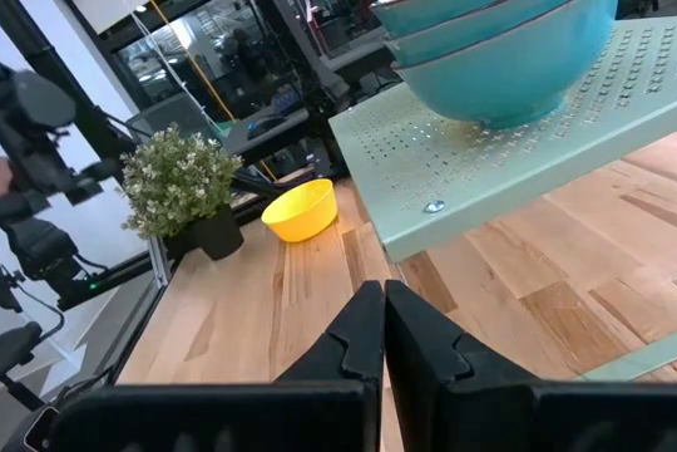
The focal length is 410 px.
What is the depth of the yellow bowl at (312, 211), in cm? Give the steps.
Physical size ≈ 10.3 cm
Edge pixels: (271, 228), (334, 196)
Size in the image = √((334 - 271)² + (228 - 196)²) = 71 px
Depth = focal length × physical size / size in the image = 410 × 10.3 / 71 = 59.5 cm
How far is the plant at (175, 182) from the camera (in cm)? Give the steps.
Physical size ≈ 13.9 cm
Edge pixels: (152, 137), (194, 219)
Size in the image = √((194 - 152)² + (219 - 137)²) = 92 px
Depth = focal length × physical size / size in the image = 410 × 13.9 / 92 = 61.9 cm
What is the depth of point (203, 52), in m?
3.35
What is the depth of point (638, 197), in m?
0.36
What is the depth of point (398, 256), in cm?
18.1
